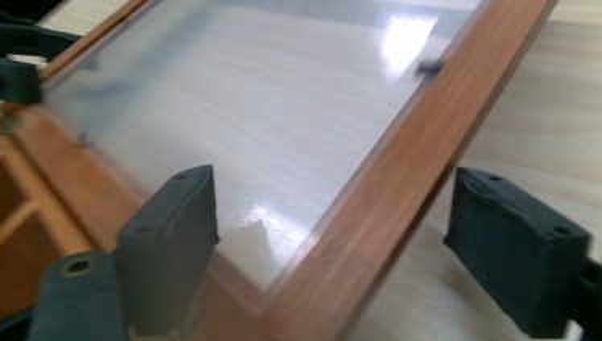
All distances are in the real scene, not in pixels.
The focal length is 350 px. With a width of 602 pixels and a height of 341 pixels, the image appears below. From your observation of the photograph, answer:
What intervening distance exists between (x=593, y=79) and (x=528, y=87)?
2.2cm

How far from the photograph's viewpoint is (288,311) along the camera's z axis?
3.14 inches

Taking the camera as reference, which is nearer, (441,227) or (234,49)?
(441,227)

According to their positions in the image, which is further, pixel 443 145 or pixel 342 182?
pixel 342 182

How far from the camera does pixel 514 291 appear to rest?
0.241 feet

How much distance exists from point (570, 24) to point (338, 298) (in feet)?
0.535

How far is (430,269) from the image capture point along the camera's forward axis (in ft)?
0.400

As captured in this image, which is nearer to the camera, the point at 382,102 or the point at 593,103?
the point at 593,103

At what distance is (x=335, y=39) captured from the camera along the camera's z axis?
0.206 metres

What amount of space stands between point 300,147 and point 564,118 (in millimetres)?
109

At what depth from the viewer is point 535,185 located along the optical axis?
12.4cm

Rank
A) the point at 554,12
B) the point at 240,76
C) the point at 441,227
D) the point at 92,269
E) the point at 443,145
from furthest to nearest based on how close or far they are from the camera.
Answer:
the point at 240,76 → the point at 554,12 → the point at 441,227 → the point at 443,145 → the point at 92,269

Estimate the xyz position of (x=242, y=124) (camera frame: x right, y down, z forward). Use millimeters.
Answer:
(-33, -26, 195)

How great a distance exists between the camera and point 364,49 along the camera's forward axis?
0.192 meters

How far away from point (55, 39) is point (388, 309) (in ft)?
0.923

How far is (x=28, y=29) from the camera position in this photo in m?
0.243

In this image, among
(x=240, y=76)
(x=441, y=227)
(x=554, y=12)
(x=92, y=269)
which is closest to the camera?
(x=92, y=269)

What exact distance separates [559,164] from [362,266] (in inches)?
3.69

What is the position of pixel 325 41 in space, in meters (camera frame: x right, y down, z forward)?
(0.015, -0.077, 0.208)

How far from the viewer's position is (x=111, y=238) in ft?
0.336

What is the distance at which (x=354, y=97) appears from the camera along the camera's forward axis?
17.5cm

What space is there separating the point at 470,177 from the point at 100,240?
10.5 cm

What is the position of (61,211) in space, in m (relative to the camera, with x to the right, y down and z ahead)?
(-0.085, 0.015, 0.124)
